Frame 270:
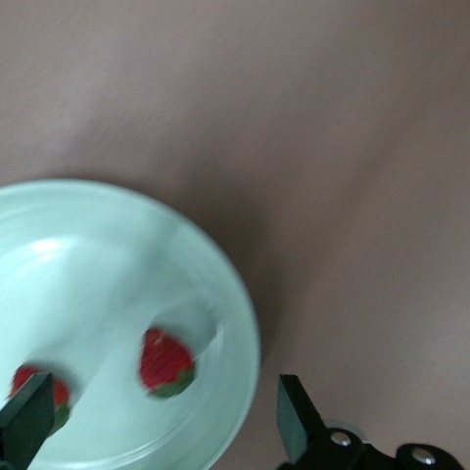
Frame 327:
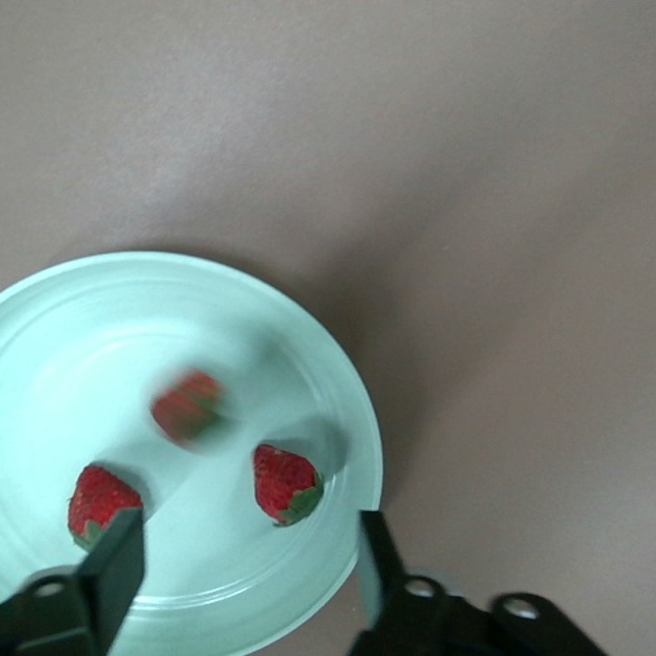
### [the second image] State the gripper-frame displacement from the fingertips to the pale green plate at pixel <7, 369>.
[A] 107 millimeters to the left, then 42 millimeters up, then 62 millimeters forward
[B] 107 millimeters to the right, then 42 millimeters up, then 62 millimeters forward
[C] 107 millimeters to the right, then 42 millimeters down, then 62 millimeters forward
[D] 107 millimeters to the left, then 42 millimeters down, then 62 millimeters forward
A

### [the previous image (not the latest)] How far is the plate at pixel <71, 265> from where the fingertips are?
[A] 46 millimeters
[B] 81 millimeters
B

